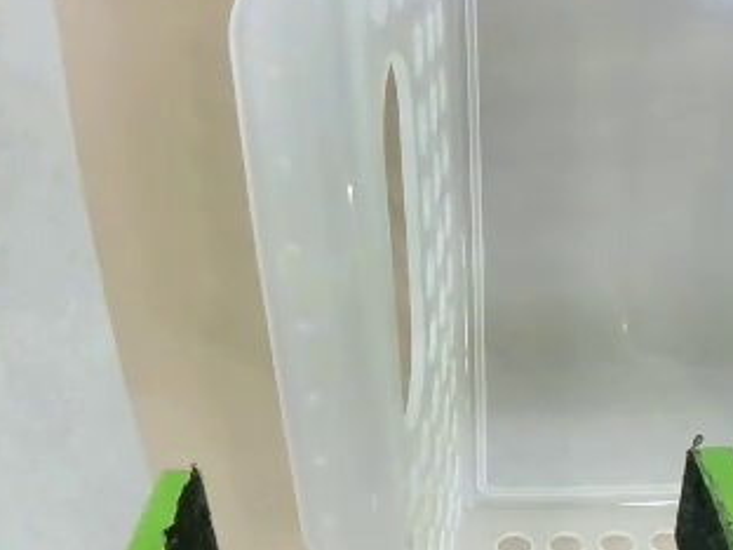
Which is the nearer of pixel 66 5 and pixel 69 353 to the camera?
pixel 66 5

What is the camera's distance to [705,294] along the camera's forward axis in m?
0.170

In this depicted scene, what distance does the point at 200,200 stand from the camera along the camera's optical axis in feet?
0.579

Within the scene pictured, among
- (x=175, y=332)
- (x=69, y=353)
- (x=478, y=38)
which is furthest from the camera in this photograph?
(x=69, y=353)

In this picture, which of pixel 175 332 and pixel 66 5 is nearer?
pixel 66 5

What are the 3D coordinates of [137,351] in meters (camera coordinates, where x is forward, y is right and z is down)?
(0.197, -0.054, 0.018)

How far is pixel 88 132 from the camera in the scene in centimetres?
17.3

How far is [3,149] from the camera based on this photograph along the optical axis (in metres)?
0.210

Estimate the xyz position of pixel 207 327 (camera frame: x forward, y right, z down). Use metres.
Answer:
(0.191, -0.036, 0.012)

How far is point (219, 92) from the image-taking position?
165mm

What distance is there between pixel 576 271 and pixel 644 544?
2.75 inches

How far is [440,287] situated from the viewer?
175 millimetres

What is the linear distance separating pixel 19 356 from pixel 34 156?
0.078m

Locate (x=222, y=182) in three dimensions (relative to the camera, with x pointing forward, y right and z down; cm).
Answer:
(17.4, -3.0, -1.9)

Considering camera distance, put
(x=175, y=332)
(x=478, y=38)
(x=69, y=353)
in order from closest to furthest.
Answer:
1. (x=478, y=38)
2. (x=175, y=332)
3. (x=69, y=353)

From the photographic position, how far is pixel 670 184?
0.524 feet

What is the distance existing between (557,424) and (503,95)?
7.8 centimetres

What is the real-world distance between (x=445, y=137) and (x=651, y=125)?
0.132ft

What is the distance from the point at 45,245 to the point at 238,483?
0.083 metres

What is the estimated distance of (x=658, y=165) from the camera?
0.158 meters

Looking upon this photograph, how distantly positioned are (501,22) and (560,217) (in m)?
0.041

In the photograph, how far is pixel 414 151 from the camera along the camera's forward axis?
0.156m

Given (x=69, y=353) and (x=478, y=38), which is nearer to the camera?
(x=478, y=38)
